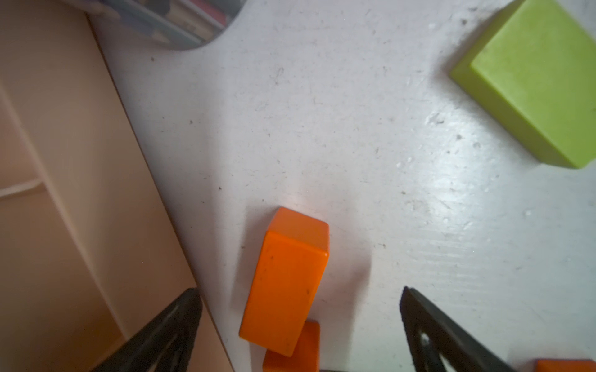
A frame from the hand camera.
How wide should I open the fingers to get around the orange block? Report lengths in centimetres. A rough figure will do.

3 cm

